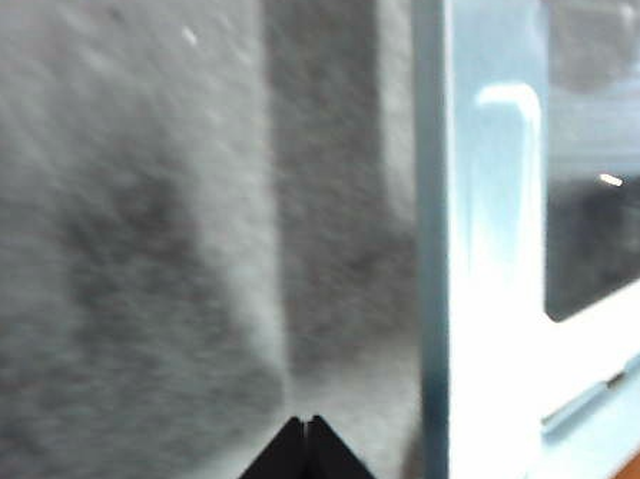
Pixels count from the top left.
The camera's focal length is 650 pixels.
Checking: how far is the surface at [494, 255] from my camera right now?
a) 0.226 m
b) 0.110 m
b)

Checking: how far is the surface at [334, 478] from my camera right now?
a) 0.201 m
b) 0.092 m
b)

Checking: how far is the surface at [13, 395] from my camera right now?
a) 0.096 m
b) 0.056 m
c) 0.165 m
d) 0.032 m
a)

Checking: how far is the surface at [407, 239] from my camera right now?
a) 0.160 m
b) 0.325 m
a)

